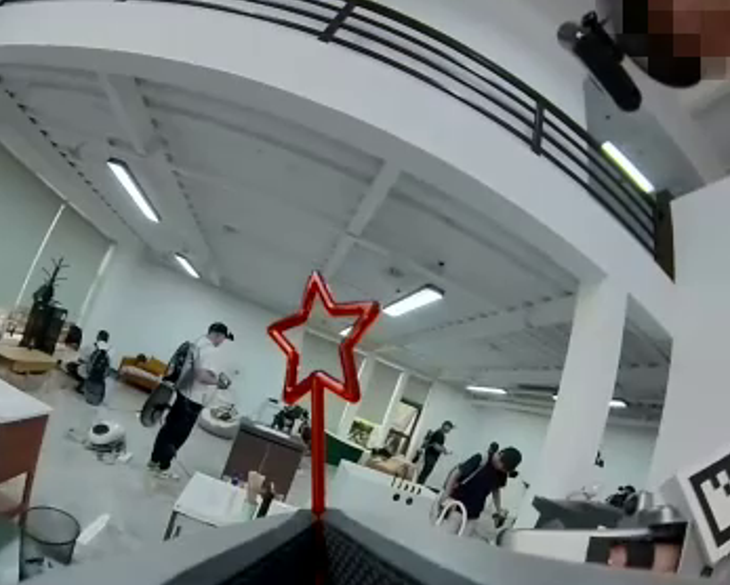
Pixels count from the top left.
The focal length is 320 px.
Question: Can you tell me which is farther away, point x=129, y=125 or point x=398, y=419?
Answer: point x=398, y=419

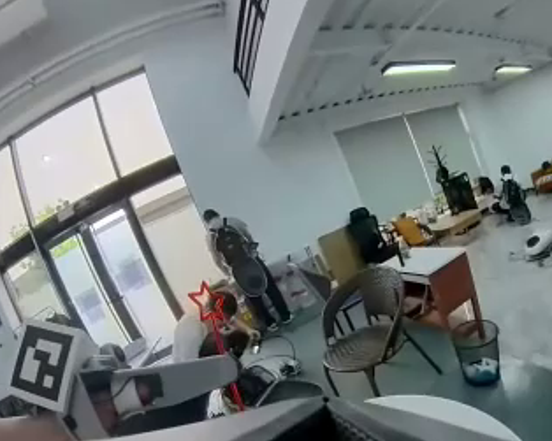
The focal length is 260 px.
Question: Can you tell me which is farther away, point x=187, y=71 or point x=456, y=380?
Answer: point x=187, y=71

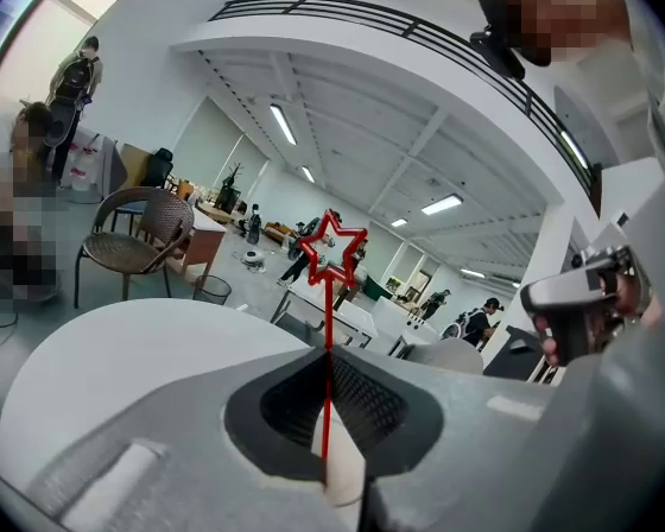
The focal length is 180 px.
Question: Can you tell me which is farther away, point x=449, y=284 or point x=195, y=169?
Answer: point x=449, y=284

